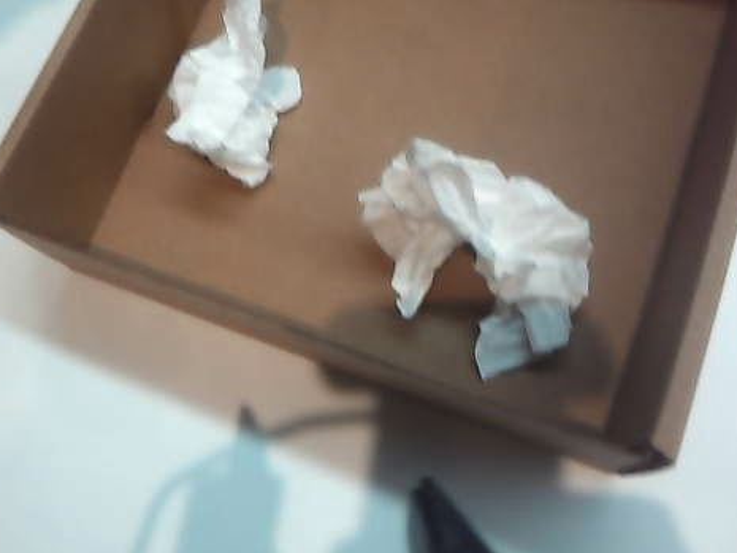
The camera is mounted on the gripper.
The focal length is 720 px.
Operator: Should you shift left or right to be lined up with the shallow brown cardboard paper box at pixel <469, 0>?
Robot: Right, no doubt.
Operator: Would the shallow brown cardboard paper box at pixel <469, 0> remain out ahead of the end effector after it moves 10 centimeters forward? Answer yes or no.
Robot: yes
